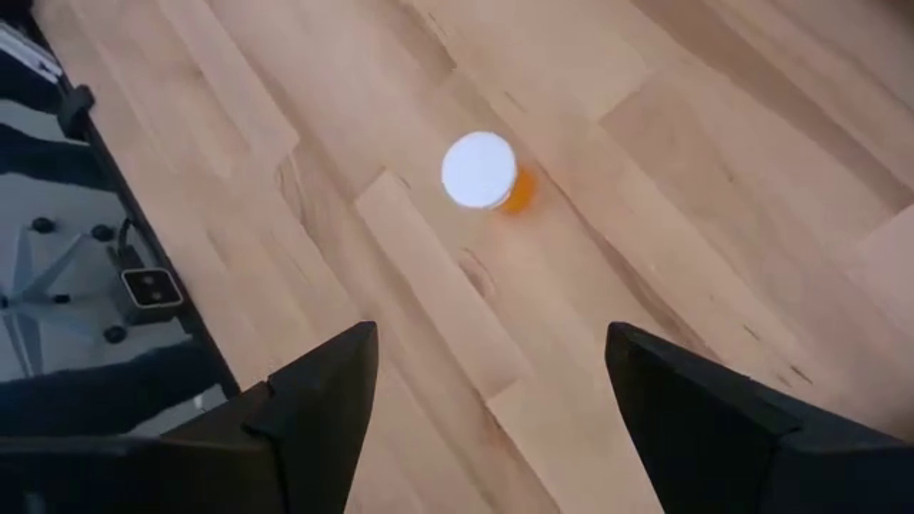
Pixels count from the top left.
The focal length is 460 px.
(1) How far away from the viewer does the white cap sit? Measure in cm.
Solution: 27.0 centimeters
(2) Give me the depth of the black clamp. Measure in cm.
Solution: 51.0 centimeters
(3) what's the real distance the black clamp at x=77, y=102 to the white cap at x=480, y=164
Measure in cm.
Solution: 51.3 centimeters
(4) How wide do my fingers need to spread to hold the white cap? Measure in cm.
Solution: 4.5 centimeters
